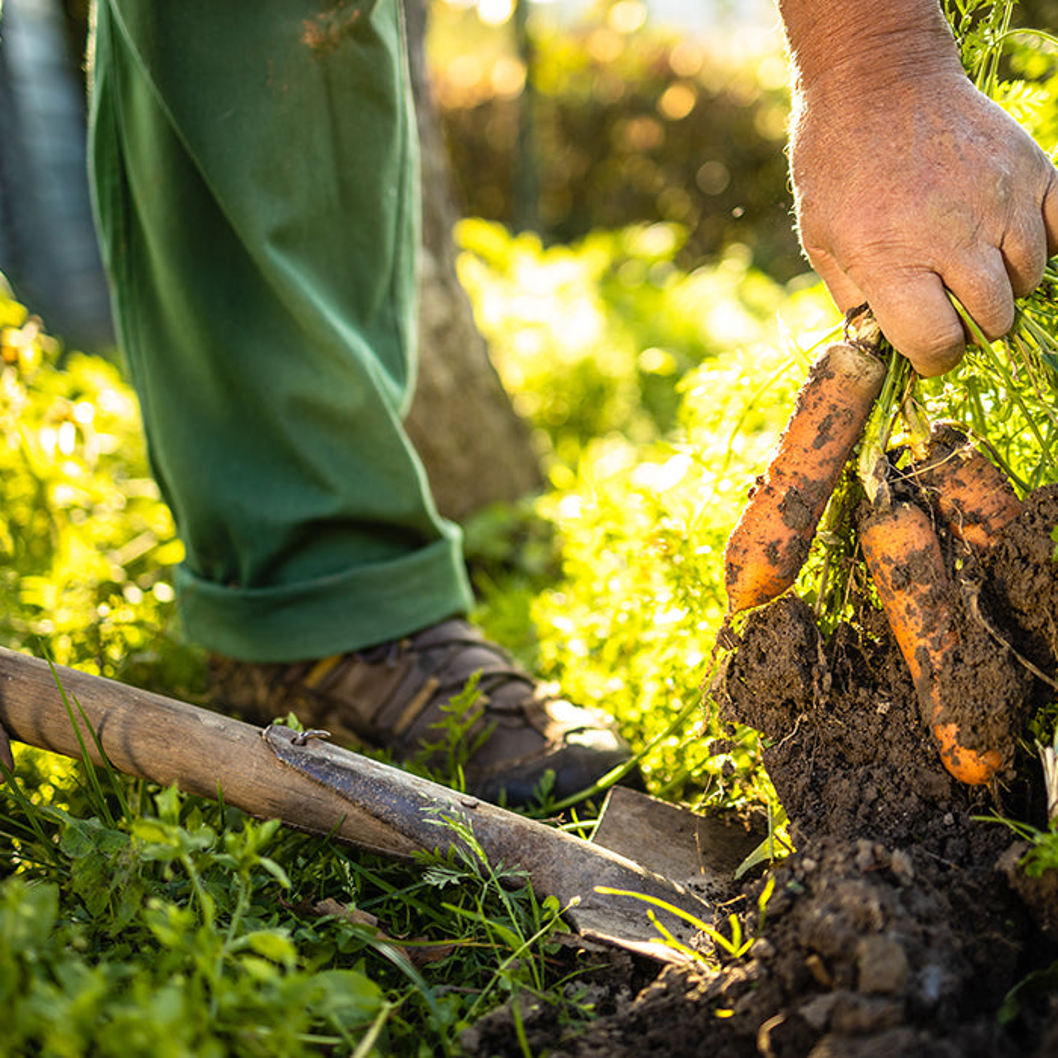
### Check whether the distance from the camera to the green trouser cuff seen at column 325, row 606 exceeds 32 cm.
Yep.

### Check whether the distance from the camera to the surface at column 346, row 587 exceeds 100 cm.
Nope.

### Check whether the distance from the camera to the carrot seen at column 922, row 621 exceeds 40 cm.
Yep.

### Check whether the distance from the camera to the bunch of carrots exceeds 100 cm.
Nope.

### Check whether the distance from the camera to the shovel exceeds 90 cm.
Nope.

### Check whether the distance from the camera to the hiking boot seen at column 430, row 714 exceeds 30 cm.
Yep.

